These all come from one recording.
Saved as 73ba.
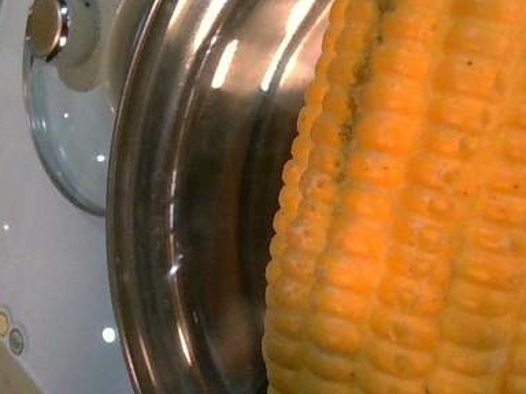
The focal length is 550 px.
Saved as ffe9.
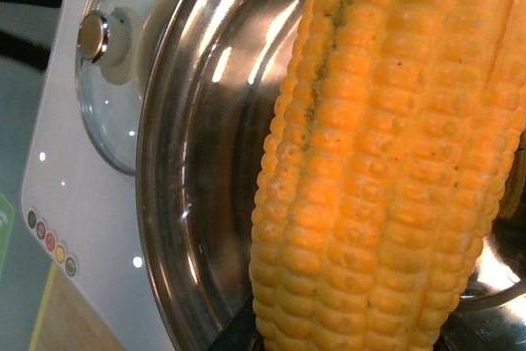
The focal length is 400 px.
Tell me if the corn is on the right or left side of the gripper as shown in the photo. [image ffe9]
right
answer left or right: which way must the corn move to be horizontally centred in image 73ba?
left
